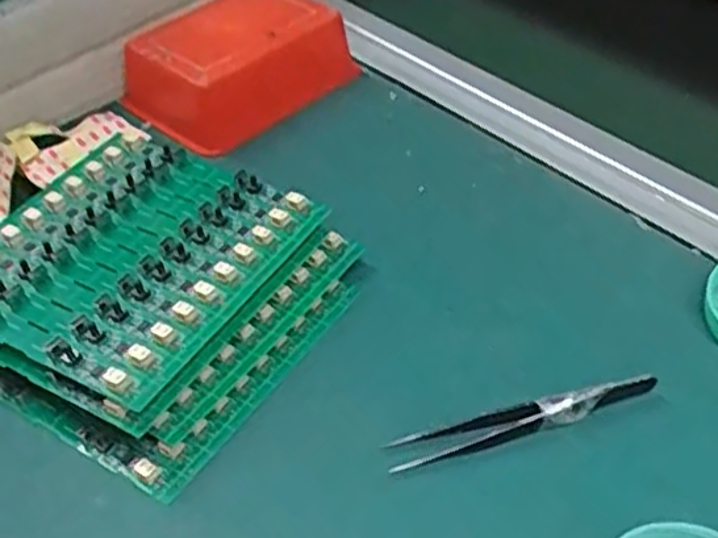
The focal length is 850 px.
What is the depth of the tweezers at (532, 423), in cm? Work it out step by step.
Opposite edges: (393, 467), (650, 391)
Physical size across the view ≈ 11.0 cm
Size in the image = √((650 − 393)² + (467 − 391)²) = 268 px
Distance = focal length × physical size / size in the image = 850 × 11.0 / 268 = 34.9 cm
